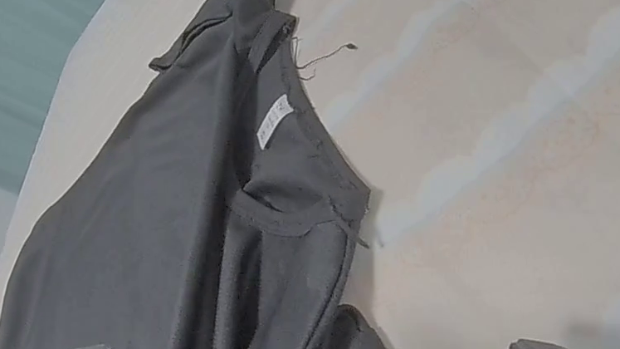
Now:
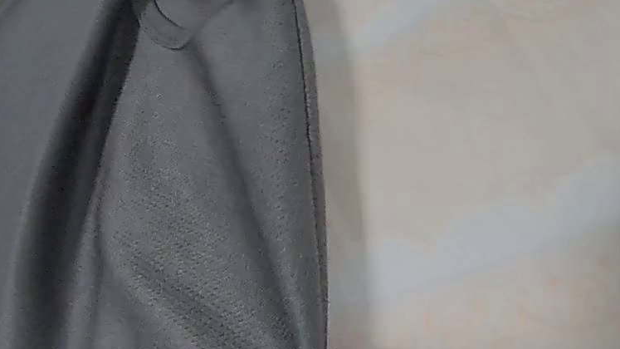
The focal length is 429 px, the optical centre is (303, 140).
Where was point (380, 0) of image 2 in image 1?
[482, 128]
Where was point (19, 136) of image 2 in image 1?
[172, 315]
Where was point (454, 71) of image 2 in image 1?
[570, 179]
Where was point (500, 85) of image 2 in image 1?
[613, 181]
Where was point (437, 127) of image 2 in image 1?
[572, 234]
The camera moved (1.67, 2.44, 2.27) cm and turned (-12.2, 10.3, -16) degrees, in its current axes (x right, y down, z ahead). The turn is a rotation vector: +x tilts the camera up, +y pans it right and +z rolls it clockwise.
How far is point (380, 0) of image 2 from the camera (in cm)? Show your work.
Same point in image 1: (482, 128)
Lens distortion: too large to triangulate
Depth by eye ~ 14.2 cm
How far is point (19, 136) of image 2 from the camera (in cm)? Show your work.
Same point in image 1: (172, 315)
Lens distortion: too large to triangulate
Depth by eye ~ 20.6 cm
